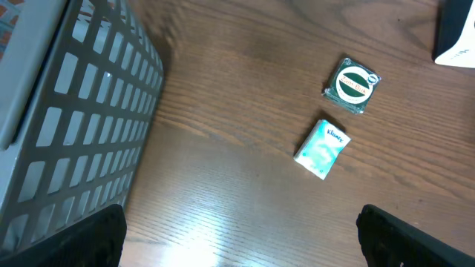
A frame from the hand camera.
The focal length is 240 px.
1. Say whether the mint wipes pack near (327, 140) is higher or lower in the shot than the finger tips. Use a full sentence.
The mint wipes pack near (327, 140) is higher in the shot.
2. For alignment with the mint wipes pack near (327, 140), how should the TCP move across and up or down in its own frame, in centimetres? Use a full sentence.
It's 12.7 centimetres to the right and 9.0 centimetres down in the gripper's frame.
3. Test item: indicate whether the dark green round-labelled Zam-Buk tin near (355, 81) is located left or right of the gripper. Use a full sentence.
Relative to the end effector, the dark green round-labelled Zam-Buk tin near (355, 81) falls on the right.
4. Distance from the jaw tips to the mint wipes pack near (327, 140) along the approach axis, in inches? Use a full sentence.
To be level with the mint wipes pack near (327, 140), the gripper must still advance 9.4 inches.
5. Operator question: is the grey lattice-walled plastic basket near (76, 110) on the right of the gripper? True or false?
false
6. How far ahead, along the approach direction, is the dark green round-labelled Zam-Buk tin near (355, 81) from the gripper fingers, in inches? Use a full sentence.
Depth-wise, along the approach, the dark green round-labelled Zam-Buk tin near (355, 81) lies in front of the fingers by 11.3 inches.
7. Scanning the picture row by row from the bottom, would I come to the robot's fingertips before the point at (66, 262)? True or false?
False.
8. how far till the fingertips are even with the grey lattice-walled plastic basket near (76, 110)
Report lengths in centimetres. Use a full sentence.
The remaining forward travel before the fingers are even with the grey lattice-walled plastic basket near (76, 110) is 9.5 centimetres.
